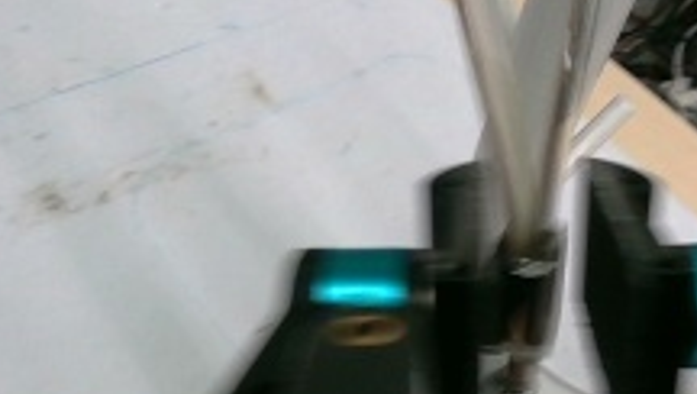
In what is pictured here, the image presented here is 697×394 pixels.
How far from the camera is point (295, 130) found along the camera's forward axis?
1.070 ft

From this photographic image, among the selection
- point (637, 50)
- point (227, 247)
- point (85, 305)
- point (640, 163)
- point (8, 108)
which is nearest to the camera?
point (85, 305)

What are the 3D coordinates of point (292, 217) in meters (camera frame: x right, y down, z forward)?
(-0.022, 0.009, 0.295)

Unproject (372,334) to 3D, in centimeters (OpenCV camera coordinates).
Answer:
(0.3, 1.5, 7.6)

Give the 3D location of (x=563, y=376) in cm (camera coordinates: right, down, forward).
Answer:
(7.7, 6.4, 24.0)

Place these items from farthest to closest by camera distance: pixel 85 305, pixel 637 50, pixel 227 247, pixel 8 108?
pixel 637 50 → pixel 8 108 → pixel 227 247 → pixel 85 305

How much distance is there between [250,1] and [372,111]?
9.5cm

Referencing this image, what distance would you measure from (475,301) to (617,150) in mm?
288

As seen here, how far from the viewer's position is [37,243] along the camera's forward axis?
27.9 cm

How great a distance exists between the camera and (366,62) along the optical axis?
361mm

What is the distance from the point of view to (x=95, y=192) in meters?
0.296

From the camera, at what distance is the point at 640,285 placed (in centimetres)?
8.2

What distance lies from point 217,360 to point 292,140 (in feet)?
0.359

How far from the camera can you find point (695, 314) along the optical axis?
7.9cm

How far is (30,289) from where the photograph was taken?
267 millimetres

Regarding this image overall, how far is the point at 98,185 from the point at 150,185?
19 millimetres

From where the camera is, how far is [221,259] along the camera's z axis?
0.279 meters

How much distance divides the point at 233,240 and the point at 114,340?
0.187ft

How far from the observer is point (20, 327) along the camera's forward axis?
25.6cm

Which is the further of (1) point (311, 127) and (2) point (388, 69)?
(2) point (388, 69)

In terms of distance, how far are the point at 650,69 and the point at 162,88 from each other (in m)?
1.355

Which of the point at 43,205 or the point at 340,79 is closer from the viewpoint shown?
the point at 43,205
